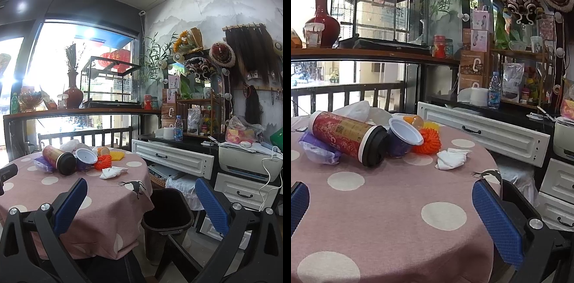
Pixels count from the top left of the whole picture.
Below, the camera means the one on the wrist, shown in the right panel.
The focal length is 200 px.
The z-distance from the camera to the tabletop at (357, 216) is 26.8 cm.
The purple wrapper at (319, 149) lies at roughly 35.7 cm from the camera.
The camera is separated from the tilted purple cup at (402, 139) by 42.6 cm.
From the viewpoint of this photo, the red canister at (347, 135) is 37.7 cm away.
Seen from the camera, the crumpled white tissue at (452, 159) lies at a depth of 45.1 cm.
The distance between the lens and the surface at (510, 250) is 7.4 cm.
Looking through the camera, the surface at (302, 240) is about 19.8 cm away.
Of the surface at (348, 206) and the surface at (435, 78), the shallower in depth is the surface at (348, 206).
